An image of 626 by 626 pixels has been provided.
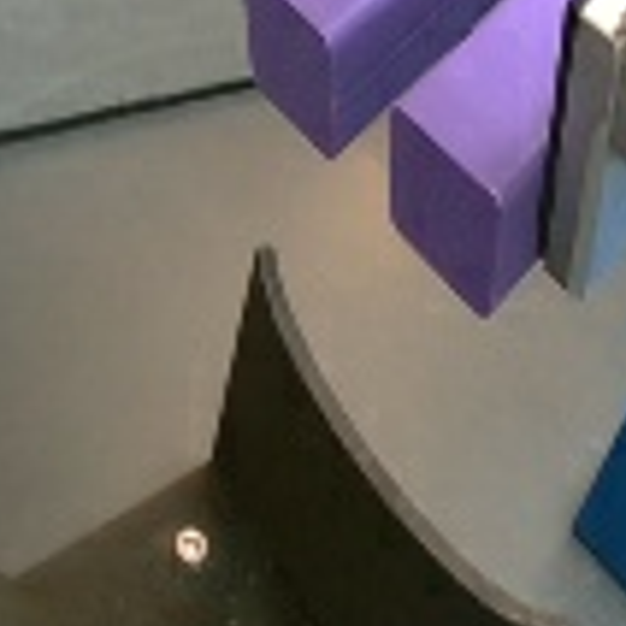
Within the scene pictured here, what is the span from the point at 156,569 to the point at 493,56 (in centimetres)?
18.8

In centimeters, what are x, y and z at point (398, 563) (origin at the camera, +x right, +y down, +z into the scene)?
(2.4, 5.2, 25.6)

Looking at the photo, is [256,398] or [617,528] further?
[617,528]

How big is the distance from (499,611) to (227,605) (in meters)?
0.088

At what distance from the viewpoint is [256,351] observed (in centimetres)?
28.4

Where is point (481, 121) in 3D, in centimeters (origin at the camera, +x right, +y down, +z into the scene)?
(2.4, -2.0, 12.8)

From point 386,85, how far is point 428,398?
0.759ft

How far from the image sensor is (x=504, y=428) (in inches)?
14.76

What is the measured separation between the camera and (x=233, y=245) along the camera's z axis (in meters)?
0.396

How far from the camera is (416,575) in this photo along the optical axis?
0.826ft

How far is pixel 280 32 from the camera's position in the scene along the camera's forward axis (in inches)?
5.74

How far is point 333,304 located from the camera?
0.392m

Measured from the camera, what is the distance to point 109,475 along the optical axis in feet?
1.017

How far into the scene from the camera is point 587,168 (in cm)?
11.8

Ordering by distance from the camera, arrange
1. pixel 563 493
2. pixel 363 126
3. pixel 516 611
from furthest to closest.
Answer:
1. pixel 563 493
2. pixel 516 611
3. pixel 363 126

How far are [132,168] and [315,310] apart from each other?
9.5cm

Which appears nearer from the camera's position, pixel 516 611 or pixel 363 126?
pixel 363 126

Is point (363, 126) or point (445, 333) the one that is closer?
point (363, 126)

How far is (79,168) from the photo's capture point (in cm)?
39.9

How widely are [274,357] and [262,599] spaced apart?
0.057 m

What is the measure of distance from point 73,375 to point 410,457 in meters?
0.124

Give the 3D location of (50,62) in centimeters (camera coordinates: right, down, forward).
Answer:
(-11.1, -8.1, 40.3)

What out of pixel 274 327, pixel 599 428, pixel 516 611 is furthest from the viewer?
pixel 599 428
